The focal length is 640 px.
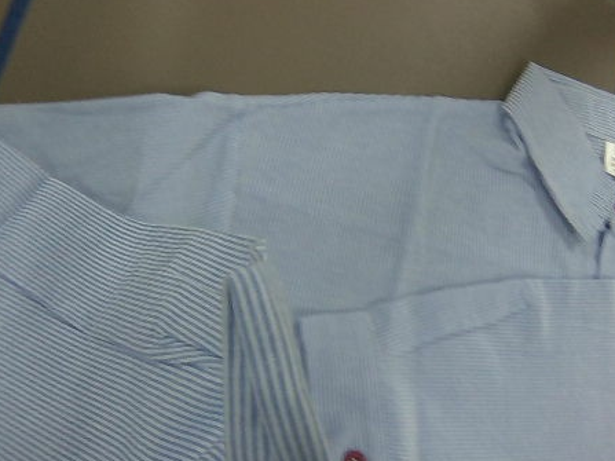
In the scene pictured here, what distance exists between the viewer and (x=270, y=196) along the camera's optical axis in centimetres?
37.6

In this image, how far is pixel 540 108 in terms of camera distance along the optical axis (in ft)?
1.411

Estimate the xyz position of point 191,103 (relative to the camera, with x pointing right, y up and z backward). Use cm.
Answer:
(-6.7, 7.4, -37.0)

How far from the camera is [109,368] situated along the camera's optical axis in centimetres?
33.6

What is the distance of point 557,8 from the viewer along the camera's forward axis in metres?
0.461

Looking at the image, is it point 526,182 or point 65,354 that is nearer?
point 65,354

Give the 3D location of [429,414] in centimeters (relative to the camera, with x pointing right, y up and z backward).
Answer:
(7.1, -10.8, -37.8)

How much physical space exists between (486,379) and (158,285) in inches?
8.03

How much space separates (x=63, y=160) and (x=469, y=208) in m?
0.247

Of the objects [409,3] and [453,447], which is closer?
[453,447]

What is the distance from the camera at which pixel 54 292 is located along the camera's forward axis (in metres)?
0.334

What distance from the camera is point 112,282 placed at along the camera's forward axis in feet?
1.126

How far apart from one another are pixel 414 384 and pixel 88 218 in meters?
0.209

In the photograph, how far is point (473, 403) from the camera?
1.272ft

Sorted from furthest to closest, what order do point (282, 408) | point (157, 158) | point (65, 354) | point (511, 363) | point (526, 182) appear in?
point (526, 182)
point (511, 363)
point (157, 158)
point (65, 354)
point (282, 408)

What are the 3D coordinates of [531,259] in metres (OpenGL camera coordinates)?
(0.144, -0.019, -0.420)

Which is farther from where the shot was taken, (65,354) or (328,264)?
(328,264)

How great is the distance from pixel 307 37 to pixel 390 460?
0.848 feet

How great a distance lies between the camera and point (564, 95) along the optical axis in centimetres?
44.6

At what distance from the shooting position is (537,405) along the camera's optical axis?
0.401 metres

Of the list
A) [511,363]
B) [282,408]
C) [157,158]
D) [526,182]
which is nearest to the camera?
[282,408]

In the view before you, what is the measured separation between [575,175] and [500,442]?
18.1cm

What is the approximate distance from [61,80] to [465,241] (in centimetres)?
26.1
